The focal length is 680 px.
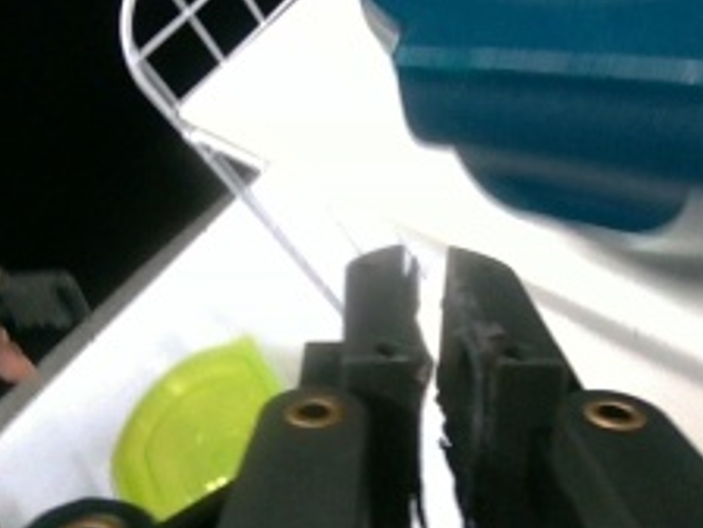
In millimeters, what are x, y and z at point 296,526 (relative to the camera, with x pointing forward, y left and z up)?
(58, 5, -22)

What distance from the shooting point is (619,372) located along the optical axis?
324mm

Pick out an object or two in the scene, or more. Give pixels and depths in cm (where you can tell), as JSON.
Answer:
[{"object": "yellow-green lid", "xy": [189, 425], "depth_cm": 36.9}, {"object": "dark blue lid", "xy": [666, 26]}]

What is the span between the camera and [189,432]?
367 millimetres

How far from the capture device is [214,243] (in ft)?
1.820

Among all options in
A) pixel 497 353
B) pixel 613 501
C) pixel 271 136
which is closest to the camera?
pixel 613 501

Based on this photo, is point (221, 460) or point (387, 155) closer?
point (387, 155)

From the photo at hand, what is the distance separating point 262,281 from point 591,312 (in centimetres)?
24.2

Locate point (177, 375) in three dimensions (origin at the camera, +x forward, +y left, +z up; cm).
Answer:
(38.9, 10.0, -6.4)

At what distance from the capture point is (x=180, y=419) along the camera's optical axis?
37.4cm

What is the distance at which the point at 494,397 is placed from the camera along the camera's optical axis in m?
0.077

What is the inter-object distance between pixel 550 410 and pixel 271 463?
33 millimetres

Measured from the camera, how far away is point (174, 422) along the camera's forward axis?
1.226 ft

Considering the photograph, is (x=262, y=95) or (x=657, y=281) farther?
(x=657, y=281)

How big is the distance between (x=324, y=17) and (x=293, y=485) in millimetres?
248

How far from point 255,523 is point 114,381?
48.1cm

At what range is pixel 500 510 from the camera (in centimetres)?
8.0

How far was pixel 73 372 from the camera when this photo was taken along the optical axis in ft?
1.744
